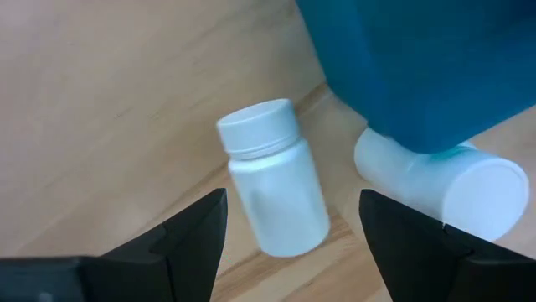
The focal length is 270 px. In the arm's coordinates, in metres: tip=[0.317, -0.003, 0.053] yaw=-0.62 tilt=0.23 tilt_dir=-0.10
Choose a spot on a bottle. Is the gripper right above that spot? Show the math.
Bottle: pixel (272, 172)
Where the gripper would land: (291, 197)
Gap right in the image ≈ -0.008 m
Gap up in the image ≈ 0.011 m
Image right, in the arm's axes = (cos(yaw), sin(yaw)) = (cos(-0.62), sin(-0.62)) = (0.814, -0.581)
Image up, in the arm's axes = (-sin(yaw), cos(yaw)) = (0.581, 0.814)
Move = gap right * image right + gap up * image up = -0.008 * (0.814, -0.581) + 0.011 * (0.581, 0.814) = (0.000, 0.014) m
Target = tip + move = (0.317, -0.003) + (0.000, 0.014) = (0.317, 0.011) m
Distance to move = sqrt(0.000^2 + 0.014^2) = 0.014 m
Lined up (within 0.02 m)? 0.014 < 0.02, so yes
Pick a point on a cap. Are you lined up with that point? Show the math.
Cap: pixel (260, 129)
Where the gripper would land: (291, 197)
Gap right in the image ≈ -0.012 m
Gap up in the image ≈ 0.029 m
Image right, in the arm's axes = (cos(yaw), sin(yaw)) = (cos(-0.62), sin(-0.62)) = (0.814, -0.581)
Image up, in the arm's axes = (-sin(yaw), cos(yaw)) = (0.581, 0.814)
Move = gap right * image right + gap up * image up = -0.012 * (0.814, -0.581) + 0.029 * (0.581, 0.814) = (0.007, 0.031) m
Target = tip + move = (0.317, -0.003) + (0.007, 0.031) = (0.324, 0.028) m
Distance to move = sqrt(0.007^2 + 0.031^2) = 0.032 m
Lined up (within 0.02 m)? 0.032 >= 0.02, so no
